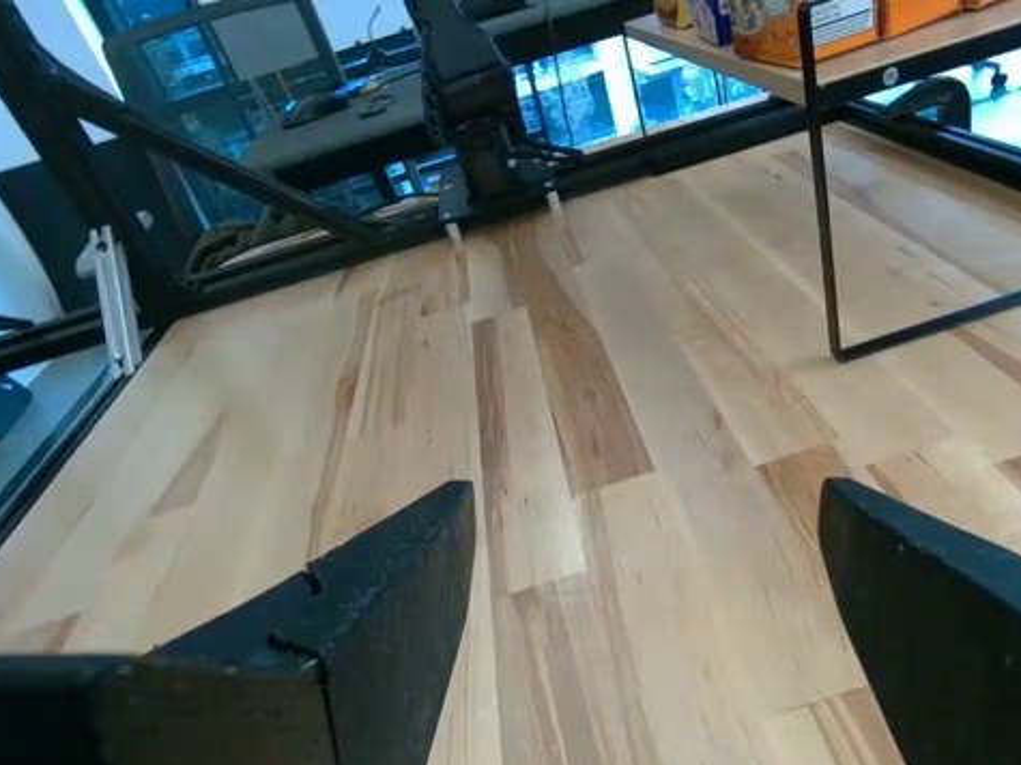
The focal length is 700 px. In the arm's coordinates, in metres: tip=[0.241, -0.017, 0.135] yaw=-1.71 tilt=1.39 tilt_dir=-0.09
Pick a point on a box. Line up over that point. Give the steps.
Box: pixel (759, 41)
Where the gripper would land: below the image
Offset right in the image ~ 0.083 m
Offset up in the image ~ 0.317 m
Image right, in the arm's axes = (cos(yaw), sin(yaw)) = (cos(-1.71), sin(-1.71)) = (-0.139, -0.990)
Image up, in the arm's axes = (-sin(yaw), cos(yaw)) = (0.990, -0.139)
Move = offset right * image right + offset up * image up = 0.083 * (-0.139, -0.990) + 0.317 * (0.990, -0.139) = (0.302, -0.126) m
New position = tip + move = (0.241, -0.017) + (0.302, -0.126) = (0.543, -0.143) m
Distance to move = sqrt(0.302**2 + (-0.126)**2) = 0.327 m
Lined up before moving (within 0.02 m)? 0.327 >= 0.02, so no
